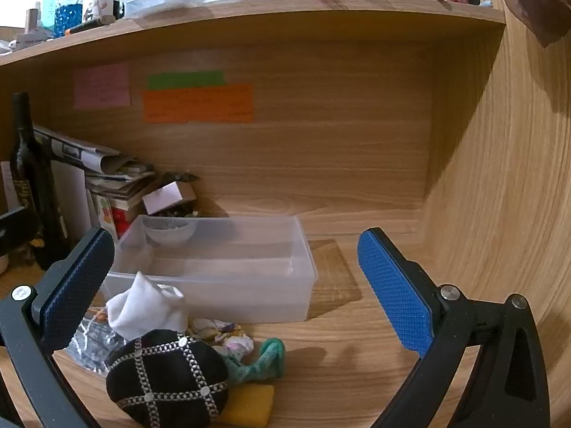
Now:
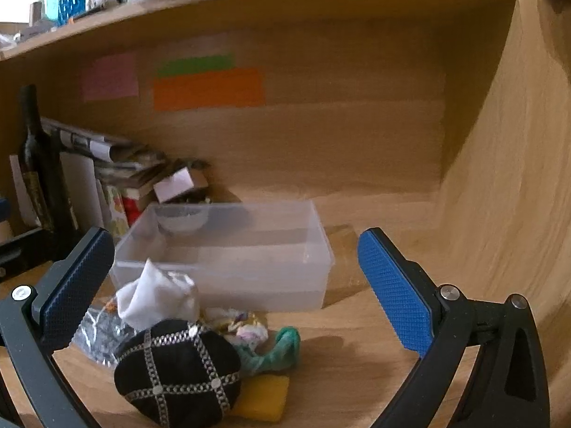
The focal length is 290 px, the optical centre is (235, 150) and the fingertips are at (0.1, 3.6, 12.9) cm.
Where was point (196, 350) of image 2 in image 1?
[186, 359]
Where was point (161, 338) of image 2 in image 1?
[152, 347]
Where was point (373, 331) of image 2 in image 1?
[354, 343]
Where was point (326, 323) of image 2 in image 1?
[309, 335]
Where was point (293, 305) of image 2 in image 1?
[278, 317]
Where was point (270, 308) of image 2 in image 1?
[255, 320]
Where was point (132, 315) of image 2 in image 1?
[122, 325]
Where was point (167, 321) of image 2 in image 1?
[157, 331]
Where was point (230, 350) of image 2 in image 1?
[218, 359]
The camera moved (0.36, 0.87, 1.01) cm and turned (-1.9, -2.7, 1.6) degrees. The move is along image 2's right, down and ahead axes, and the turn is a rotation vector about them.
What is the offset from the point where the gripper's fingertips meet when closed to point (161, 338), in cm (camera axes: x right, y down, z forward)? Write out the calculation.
Same point in image 1: (152, 347)
Lens distortion: too large to triangulate
Estimated depth ≈ 20.2 cm
Right of the camera ≈ -6.2 cm
Down from the camera ≈ 15.9 cm
Offset = (right, down, depth) − fingertips = (-6.2, 15.9, 20.2) − (0.1, 3.6, 12.9) = (-6.3, 12.3, 7.3) cm
Would the fingertips close on that exact spot? no
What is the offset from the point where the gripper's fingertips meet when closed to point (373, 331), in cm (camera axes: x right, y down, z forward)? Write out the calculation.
Same point in image 1: (354, 343)
Lens distortion: too large to triangulate
Estimated depth ≈ 24.2 cm
Right of the camera ≈ 14.9 cm
Down from the camera ≈ 19.5 cm
Offset = (right, down, depth) − fingertips = (14.9, 19.5, 24.2) − (0.1, 3.6, 12.9) = (14.8, 15.9, 11.3) cm
Would the fingertips close on that exact spot? no
